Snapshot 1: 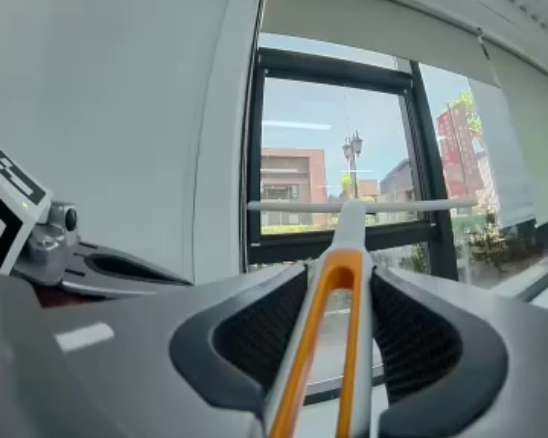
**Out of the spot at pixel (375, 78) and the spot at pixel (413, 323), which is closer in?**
The spot at pixel (413, 323) is closer to the camera.

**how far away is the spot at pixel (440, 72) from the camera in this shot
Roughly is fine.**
1032mm or so.

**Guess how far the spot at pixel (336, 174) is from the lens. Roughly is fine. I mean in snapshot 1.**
Estimated at 1030mm.

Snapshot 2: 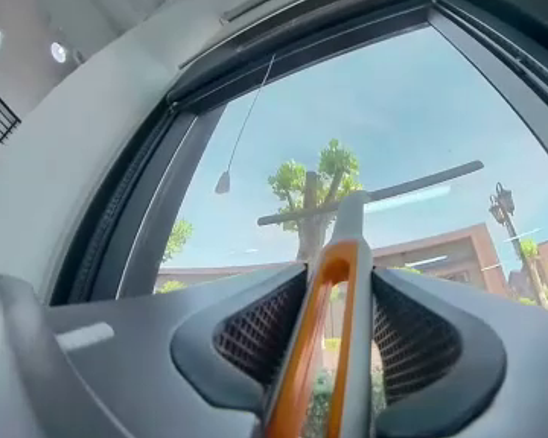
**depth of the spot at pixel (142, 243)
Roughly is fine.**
I'd say 587mm.

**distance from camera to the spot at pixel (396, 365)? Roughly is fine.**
I'd estimate 80mm.

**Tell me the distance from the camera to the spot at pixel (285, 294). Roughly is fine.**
About 98mm.

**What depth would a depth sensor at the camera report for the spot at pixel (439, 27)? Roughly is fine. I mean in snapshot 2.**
It's roughly 284mm from the lens.

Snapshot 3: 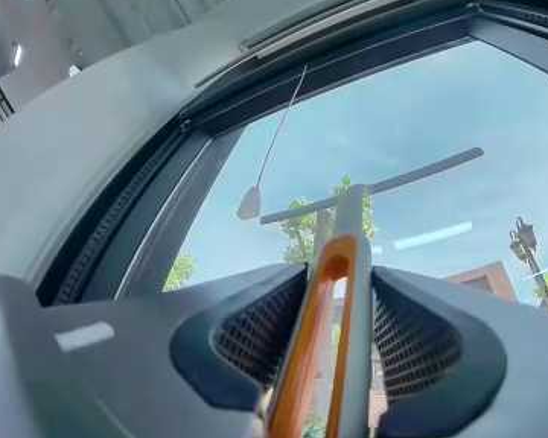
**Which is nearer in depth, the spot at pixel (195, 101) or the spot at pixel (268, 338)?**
The nearer one is the spot at pixel (268, 338).

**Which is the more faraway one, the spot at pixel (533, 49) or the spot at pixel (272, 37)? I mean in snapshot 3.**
Looks like the spot at pixel (272, 37).

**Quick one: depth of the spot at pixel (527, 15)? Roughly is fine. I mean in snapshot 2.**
The camera is 90mm from the spot at pixel (527, 15).

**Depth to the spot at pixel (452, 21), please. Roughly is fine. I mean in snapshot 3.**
Around 244mm.

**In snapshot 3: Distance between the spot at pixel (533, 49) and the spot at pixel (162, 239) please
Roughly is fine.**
About 796mm, straight-line.

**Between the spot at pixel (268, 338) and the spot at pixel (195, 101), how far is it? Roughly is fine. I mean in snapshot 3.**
That's roughly 708mm.

